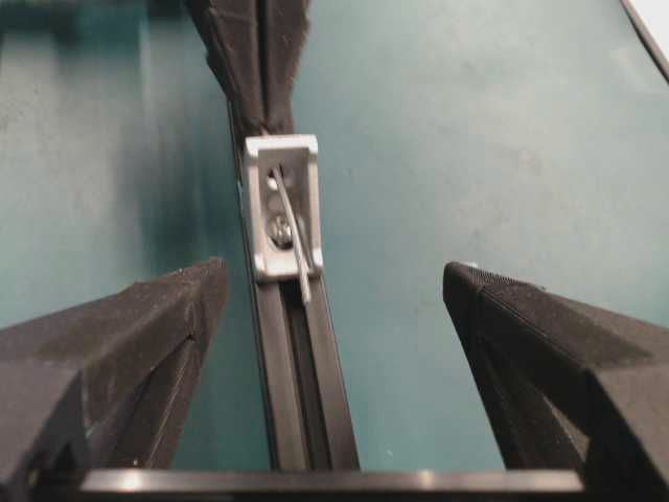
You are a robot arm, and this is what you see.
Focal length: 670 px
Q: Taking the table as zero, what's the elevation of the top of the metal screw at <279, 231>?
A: 1.6 in.
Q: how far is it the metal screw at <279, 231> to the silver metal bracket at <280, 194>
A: 0.4 in.
